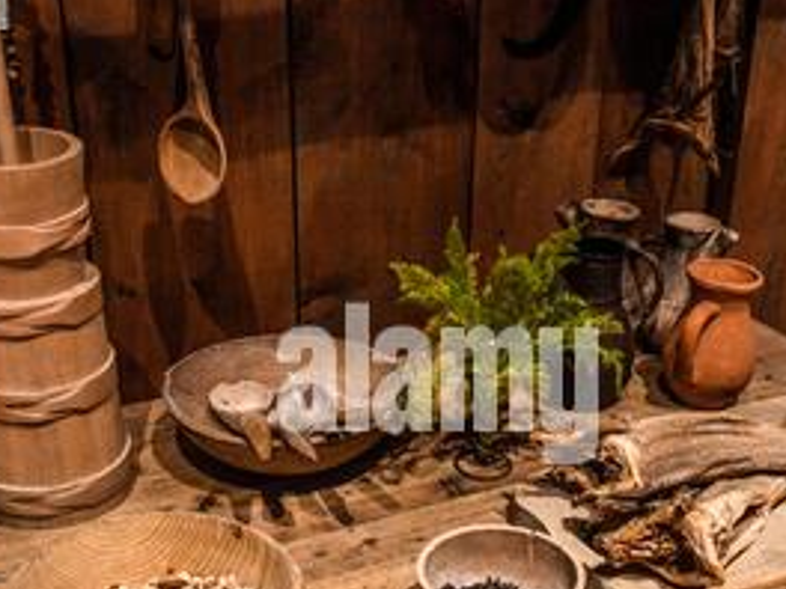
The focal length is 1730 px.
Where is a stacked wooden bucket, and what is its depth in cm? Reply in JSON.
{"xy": [31, 328], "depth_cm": 198.2}
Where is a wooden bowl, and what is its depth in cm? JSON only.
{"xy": [141, 563], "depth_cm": 196.7}
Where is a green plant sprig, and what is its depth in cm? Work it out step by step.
Location: (507, 295)
Edges: (394, 269), (617, 319)
Apparent size = sqrt((617 - 394)^2 + (319 - 269)^2) = 229 px
True size: about 29.2 cm
Depth = focal length * true size / apparent size = 1730 * 29.2 / 229 = 220.6 cm
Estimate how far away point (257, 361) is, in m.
2.33
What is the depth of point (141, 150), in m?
2.24
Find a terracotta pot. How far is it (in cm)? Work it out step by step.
Location: (716, 337)
Edges: (701, 409), (730, 260)
Apparent size = sqrt((730 - 701)^2 + (409 - 260)^2) = 152 px
True size: about 20.7 cm
Depth = focal length * true size / apparent size = 1730 * 20.7 / 152 = 235.6 cm
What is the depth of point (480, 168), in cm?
249.5
